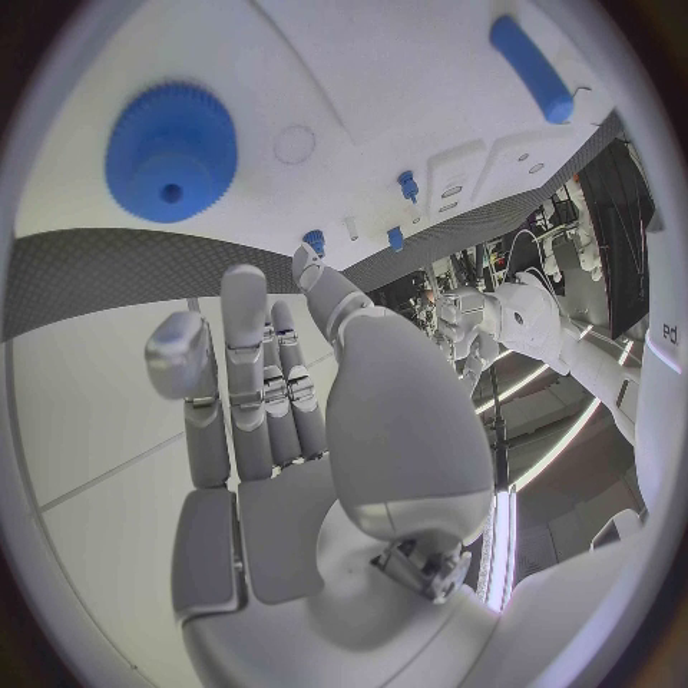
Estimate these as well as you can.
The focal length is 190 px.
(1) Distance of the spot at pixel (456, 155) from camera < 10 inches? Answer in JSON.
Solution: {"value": true}
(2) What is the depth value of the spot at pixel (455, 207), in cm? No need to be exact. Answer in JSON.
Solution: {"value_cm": 21}
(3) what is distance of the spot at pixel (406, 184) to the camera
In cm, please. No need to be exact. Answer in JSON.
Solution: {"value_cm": 14}
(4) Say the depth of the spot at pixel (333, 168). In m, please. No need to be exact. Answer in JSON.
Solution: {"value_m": 0.11}
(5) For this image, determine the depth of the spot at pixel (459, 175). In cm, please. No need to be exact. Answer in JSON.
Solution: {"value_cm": 14}
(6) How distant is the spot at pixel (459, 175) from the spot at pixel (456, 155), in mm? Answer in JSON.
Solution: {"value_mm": 30}
